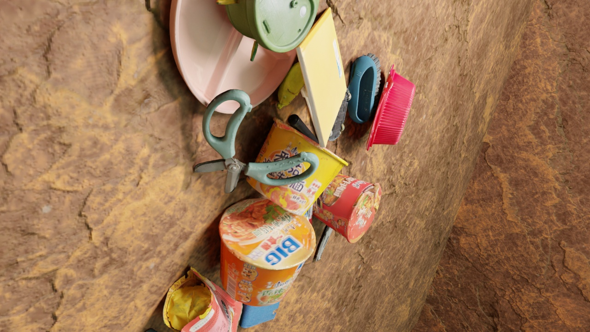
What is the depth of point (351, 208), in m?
0.860
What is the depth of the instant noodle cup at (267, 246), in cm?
67.5
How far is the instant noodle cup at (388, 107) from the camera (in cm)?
91.3
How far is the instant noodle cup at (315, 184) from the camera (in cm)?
66.4
